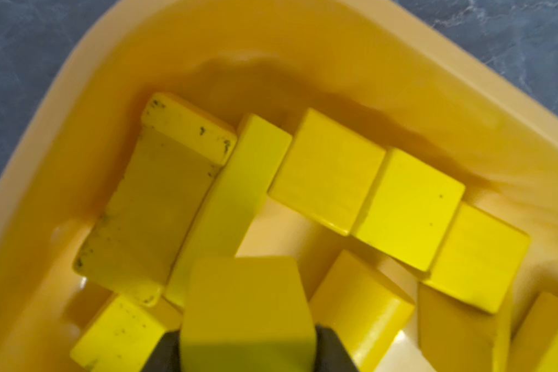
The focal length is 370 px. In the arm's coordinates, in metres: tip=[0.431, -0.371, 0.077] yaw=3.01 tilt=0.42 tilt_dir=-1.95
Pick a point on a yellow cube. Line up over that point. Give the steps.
Yellow cube: at (248, 334)
Going straight down, the gripper lands at: (240, 352)
Offset right in the picture ≈ 0.000 m
Offset up in the picture ≈ 0.013 m
Picture right, in the arm's axes = (cos(yaw), sin(yaw)) = (cos(3.01), sin(3.01)) = (-0.991, 0.131)
Picture up, in the arm's axes = (-sin(yaw), cos(yaw)) = (-0.131, -0.991)
Move = offset right · picture right + offset up · picture up = 0.000 · (-0.991, 0.131) + 0.013 · (-0.131, -0.991) = (-0.002, -0.013) m
New position = tip + move = (0.431, -0.371) + (-0.002, -0.013) = (0.429, -0.384) m
Length of the move = √((-0.002)² + (-0.013)²) = 0.013 m
Lined up to begin with (within 0.02 m)? 0.013 < 0.02, so yes
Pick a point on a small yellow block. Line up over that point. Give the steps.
Small yellow block: at (233, 201)
Going straight down, the gripper lands at: (240, 352)
Offset right in the picture ≈ 0.000 m
Offset up in the picture ≈ 0.032 m
Picture right, in the arm's axes = (cos(yaw), sin(yaw)) = (cos(3.01), sin(3.01)) = (-0.991, 0.131)
Picture up, in the arm's axes = (-sin(yaw), cos(yaw)) = (-0.131, -0.991)
Move = offset right · picture right + offset up · picture up = 0.000 · (-0.991, 0.131) + 0.032 · (-0.131, -0.991) = (-0.004, -0.032) m
New position = tip + move = (0.431, -0.371) + (-0.004, -0.032) = (0.427, -0.403) m
Length of the move = √((-0.004)² + (-0.032)²) = 0.032 m
Lined up to begin with (within 0.02 m)? 0.032 ≥ 0.02, so no
